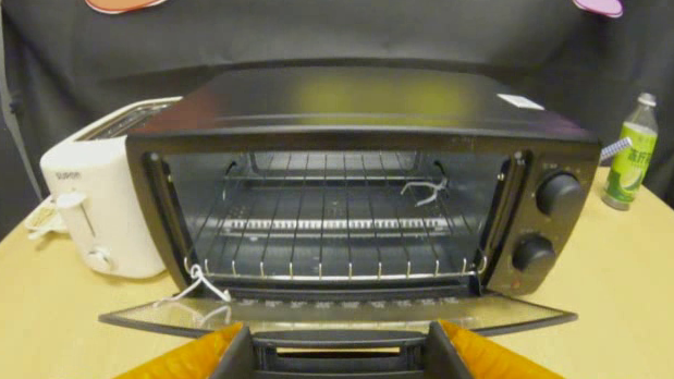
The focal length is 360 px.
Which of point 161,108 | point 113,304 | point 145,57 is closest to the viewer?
point 113,304

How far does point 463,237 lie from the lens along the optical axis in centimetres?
30.1

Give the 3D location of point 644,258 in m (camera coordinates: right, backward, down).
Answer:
(0.395, -0.322, 0.096)

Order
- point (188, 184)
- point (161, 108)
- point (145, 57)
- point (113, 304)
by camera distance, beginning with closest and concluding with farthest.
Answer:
point (188, 184), point (113, 304), point (161, 108), point (145, 57)

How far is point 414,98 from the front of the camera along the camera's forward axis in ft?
0.847

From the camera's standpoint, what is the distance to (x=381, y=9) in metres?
0.530

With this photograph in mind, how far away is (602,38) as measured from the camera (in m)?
0.538

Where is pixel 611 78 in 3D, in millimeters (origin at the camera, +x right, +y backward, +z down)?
(609, -584, -294)

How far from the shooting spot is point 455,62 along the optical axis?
566 mm

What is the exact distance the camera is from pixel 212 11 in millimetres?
517

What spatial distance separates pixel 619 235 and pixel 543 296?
197mm

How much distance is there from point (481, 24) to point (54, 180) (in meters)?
0.674

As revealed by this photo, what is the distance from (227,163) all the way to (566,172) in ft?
1.023

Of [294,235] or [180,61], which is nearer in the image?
[294,235]

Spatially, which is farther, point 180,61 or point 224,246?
point 180,61

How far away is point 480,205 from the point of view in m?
0.264

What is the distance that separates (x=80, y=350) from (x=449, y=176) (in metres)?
0.420

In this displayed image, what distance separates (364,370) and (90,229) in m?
0.289

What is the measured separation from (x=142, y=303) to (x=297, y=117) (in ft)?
0.860

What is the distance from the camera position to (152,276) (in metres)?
0.325

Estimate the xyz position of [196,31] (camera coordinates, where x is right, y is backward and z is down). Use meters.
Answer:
(-0.244, -0.528, -0.317)

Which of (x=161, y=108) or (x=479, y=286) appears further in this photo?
(x=161, y=108)

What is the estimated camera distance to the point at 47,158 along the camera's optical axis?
0.255 m
